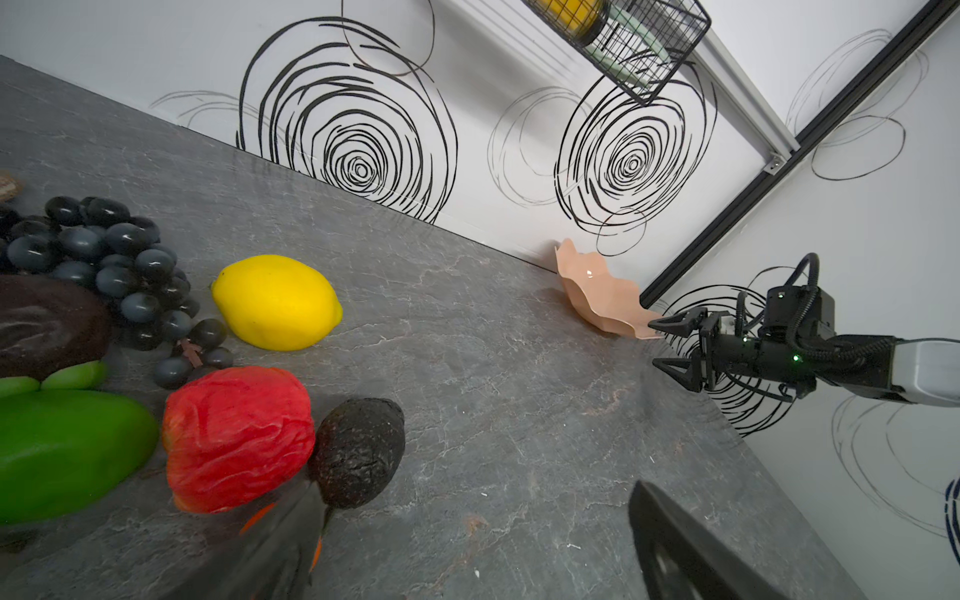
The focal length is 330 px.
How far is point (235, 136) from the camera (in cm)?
46.5
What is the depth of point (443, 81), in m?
0.495
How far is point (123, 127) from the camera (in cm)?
35.6
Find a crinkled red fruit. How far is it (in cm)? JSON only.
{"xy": [236, 436], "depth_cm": 16.5}
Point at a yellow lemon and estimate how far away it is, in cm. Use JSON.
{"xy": [278, 301], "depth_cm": 24.5}
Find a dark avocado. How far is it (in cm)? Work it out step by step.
Position in the image: (358, 451)
Endpoints: (315, 440), (399, 464)
Apparent size = √((399 - 315)² + (464 - 440)²) = 87 px
Physical size ≈ 5.2 cm
Depth = focal length · physical size / apparent size = 330 · 5.2 / 87 = 19.7 cm
